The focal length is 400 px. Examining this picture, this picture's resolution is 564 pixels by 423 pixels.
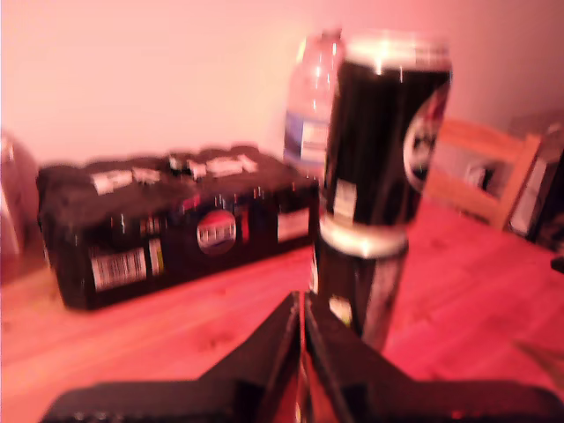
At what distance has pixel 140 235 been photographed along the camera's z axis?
492 mm

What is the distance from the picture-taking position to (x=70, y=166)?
23.89 inches

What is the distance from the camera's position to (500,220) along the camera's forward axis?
86.5 cm

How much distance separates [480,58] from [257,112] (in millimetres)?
807

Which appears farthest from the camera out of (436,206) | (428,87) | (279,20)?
(436,206)

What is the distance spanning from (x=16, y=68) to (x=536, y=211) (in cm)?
145.1

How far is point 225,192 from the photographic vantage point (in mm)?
561

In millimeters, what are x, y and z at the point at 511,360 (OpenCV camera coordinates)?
(262, 170, 470)

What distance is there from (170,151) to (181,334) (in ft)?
1.321

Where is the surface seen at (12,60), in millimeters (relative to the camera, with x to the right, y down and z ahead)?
(-396, -225, 573)

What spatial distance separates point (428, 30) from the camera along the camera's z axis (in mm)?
1044

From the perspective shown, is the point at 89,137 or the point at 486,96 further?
the point at 486,96

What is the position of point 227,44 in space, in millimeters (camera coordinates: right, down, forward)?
(-112, -319, 744)

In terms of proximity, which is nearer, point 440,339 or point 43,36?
point 440,339

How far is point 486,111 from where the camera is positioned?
1.375m

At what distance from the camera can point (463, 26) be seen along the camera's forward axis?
1.123 metres

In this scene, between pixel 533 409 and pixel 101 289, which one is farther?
pixel 101 289

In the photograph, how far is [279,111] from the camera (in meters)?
0.868

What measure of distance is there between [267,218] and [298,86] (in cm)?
34.5

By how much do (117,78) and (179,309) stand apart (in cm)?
40.3

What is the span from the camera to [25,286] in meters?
0.529

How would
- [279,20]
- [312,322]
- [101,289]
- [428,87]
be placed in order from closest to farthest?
[312,322] < [428,87] < [101,289] < [279,20]

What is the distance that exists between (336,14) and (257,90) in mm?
240
